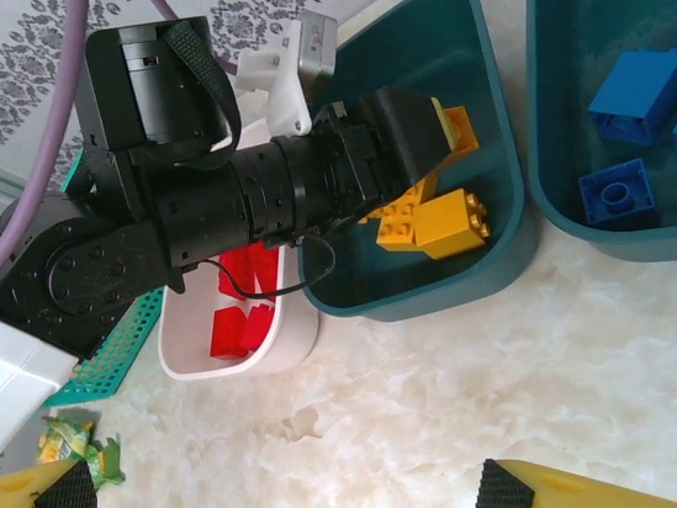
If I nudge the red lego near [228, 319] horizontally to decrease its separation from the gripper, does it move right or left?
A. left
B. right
B
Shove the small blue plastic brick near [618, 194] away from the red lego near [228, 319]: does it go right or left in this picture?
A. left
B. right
B
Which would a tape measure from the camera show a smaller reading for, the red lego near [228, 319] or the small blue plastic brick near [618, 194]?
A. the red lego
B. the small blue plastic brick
B
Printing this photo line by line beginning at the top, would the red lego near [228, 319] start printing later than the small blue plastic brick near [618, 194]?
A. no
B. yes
B
